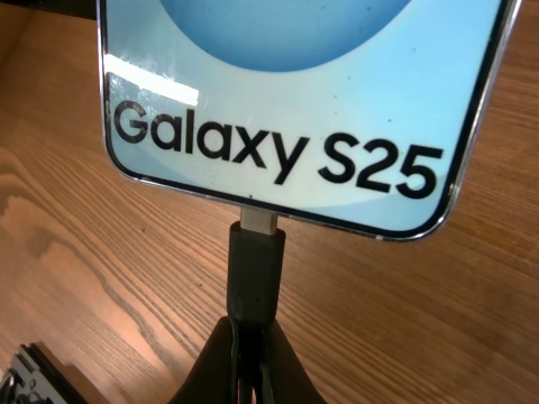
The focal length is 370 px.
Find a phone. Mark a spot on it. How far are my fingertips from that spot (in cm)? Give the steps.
Where the fingertips would meet: pixel (248, 334), depth ≈ 9.5 cm
Phone: pixel (293, 107), depth ≈ 6.3 cm
Ahead = object depth - fingertip depth = 6.3 - 9.5 = -3.2 cm
Right of the fingertips ≈ 0.8 cm
Down from the fingertips ≈ -5.1 cm
Straight-line distance = √(ahead² + right² + down²) = √((-3.2)² + 0.8² + (-5.1)²) = 6.1 cm
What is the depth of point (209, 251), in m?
0.39
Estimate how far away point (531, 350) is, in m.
0.27
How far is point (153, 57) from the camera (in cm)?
6.7
